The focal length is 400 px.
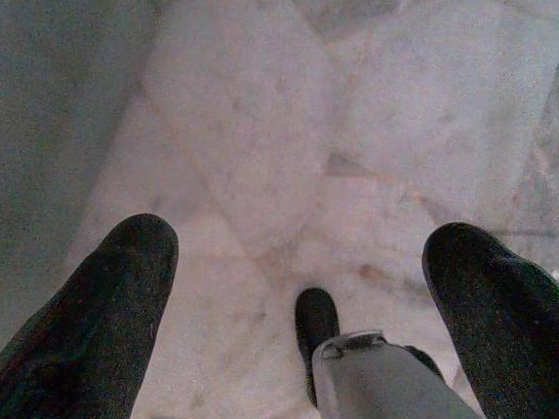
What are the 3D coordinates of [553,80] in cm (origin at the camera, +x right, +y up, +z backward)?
(46.3, 21.9, -67.8)

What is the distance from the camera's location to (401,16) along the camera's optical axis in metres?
0.68

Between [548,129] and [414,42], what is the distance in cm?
26.9

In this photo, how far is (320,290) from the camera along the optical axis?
64.2 centimetres

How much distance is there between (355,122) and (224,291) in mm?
350

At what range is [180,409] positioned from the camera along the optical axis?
0.63 metres

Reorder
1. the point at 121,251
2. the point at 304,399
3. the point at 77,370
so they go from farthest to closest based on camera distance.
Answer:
the point at 304,399 → the point at 121,251 → the point at 77,370

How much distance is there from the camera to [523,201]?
663 mm

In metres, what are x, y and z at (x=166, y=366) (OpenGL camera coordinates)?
(-0.181, -0.251, -0.628)

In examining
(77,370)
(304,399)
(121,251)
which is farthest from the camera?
(304,399)

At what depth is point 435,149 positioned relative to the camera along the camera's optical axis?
664mm

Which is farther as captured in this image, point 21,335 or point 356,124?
point 356,124

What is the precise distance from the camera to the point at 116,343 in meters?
0.07

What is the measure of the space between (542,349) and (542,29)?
0.81 meters

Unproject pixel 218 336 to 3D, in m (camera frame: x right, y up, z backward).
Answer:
(-0.099, -0.204, -0.633)

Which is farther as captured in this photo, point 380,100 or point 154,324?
point 380,100

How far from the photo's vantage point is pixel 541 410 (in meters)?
0.06

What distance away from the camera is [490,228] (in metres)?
0.66

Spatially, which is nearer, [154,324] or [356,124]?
[154,324]

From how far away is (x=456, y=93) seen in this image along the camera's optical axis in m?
0.67

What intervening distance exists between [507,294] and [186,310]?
24.05 inches

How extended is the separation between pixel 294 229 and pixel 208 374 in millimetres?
269

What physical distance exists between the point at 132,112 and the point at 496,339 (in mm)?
663
